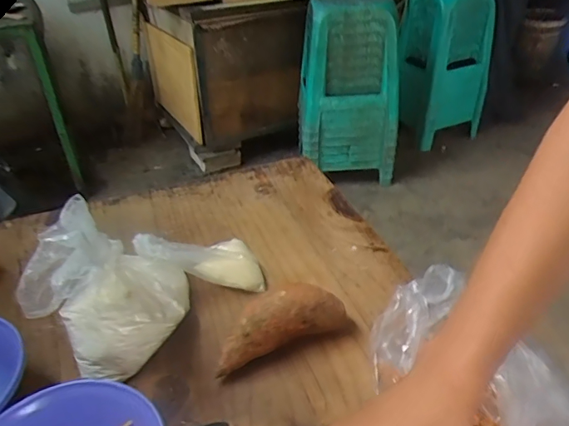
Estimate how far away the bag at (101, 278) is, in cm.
42.2
